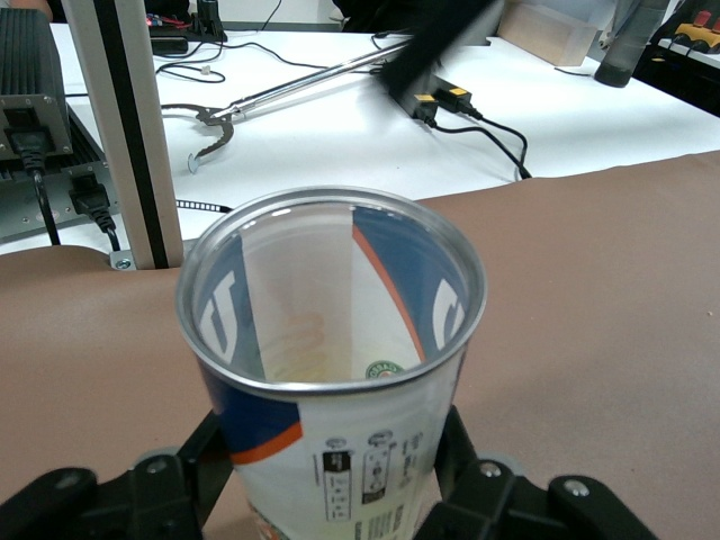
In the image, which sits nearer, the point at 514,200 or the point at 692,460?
the point at 692,460

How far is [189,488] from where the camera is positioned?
110 mm

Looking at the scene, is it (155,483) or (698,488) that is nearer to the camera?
(155,483)

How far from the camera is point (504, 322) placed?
39.0cm

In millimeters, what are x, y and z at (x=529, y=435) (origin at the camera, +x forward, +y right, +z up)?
(311, 119, -115)

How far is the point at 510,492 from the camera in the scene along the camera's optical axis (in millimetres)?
105

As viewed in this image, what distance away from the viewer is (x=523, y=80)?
936mm

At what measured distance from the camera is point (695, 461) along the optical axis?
0.315 meters

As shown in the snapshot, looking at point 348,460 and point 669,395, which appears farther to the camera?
point 669,395

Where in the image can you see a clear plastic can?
[338,371]

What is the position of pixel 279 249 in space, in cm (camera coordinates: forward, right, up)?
(15.7, -3.0, 0.9)

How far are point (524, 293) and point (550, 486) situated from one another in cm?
33.8

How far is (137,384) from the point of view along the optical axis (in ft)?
0.961

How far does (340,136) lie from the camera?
2.053 ft

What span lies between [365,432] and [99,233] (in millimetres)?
416

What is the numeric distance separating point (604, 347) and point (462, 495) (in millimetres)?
343

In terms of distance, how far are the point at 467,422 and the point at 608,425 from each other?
4.36 inches

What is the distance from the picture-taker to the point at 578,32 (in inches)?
40.09
